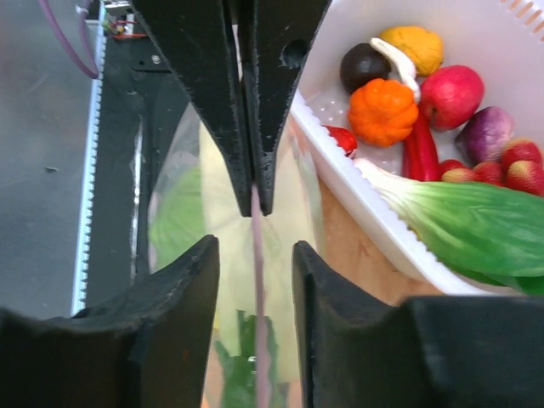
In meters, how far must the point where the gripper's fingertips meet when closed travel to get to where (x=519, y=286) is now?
0.25

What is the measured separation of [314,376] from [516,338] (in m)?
0.06

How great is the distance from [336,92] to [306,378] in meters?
0.44

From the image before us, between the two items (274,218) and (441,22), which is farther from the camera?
(441,22)

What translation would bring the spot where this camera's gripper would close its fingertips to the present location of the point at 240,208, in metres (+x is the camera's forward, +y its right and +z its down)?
(0.002, -0.006, -0.015)

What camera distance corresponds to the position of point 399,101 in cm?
41.2

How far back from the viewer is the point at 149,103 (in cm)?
47.3

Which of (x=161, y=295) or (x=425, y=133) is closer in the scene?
(x=161, y=295)

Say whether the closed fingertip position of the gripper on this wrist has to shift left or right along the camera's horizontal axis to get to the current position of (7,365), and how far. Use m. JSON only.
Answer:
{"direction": "left", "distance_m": 0.020}

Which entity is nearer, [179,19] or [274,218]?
[179,19]

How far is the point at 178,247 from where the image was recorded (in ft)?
0.79

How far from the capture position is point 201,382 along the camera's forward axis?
114 mm

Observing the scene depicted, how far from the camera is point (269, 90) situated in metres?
0.11

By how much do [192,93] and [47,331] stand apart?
76mm

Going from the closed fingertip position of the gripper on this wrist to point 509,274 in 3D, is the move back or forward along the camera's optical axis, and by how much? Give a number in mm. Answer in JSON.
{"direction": "forward", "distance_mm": 137}

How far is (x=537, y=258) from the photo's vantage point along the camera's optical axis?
0.28 metres

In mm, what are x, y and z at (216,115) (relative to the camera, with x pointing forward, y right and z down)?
(110, -17, -27)

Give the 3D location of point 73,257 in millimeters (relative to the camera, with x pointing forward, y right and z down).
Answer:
(424, -233, 63)

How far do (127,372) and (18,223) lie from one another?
1.519 ft

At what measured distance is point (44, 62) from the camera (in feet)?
1.56

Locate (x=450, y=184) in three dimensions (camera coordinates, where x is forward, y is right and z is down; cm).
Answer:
(35.9, 17.6, -1.9)

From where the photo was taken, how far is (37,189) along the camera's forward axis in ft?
1.44

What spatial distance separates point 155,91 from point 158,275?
428mm

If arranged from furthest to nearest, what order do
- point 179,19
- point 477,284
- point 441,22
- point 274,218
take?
point 441,22, point 477,284, point 274,218, point 179,19

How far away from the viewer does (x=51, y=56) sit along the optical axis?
0.48 m

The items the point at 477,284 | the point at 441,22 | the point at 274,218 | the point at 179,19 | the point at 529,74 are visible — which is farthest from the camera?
the point at 441,22
